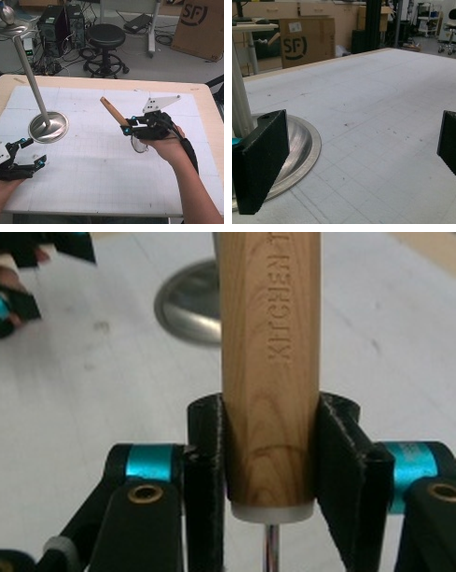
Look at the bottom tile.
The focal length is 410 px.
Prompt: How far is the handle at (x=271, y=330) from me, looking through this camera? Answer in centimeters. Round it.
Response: 9 cm

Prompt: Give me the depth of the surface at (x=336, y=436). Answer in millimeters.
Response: 84 mm

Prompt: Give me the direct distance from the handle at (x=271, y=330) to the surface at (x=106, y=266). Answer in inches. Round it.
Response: 17 in

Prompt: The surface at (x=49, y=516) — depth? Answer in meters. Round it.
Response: 0.27 m

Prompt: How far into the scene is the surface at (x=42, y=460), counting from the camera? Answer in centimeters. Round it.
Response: 30 cm

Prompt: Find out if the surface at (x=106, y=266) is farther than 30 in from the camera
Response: no

